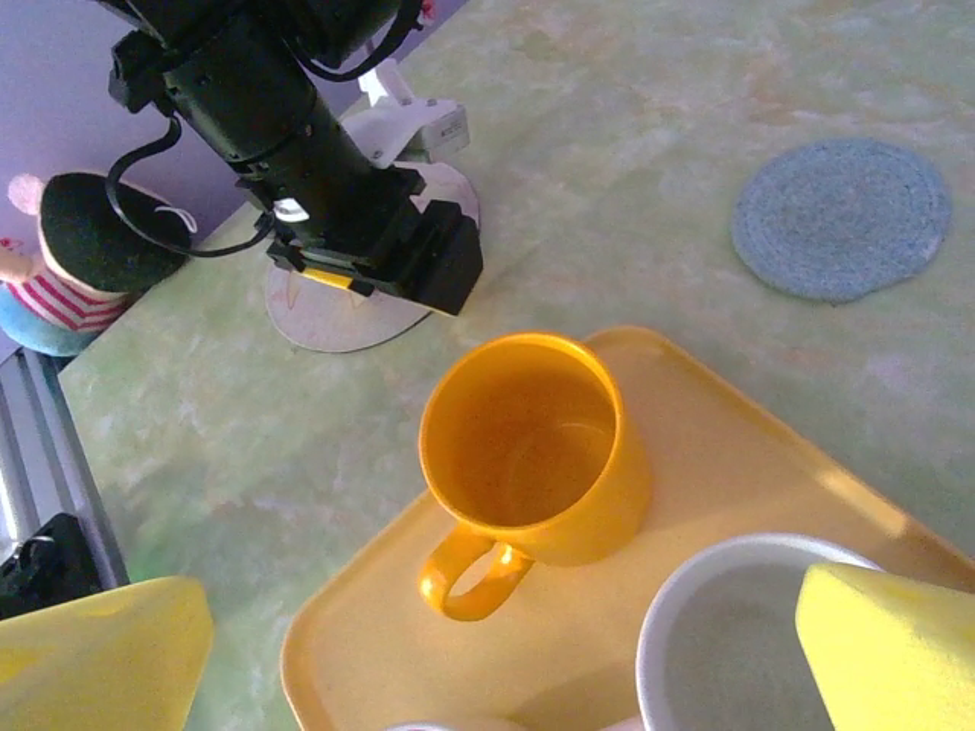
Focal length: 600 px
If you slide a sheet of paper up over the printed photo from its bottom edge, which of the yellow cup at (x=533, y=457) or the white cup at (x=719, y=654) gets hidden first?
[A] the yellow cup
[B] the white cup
[B] the white cup
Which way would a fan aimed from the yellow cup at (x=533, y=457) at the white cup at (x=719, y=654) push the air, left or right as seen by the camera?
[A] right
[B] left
[A] right
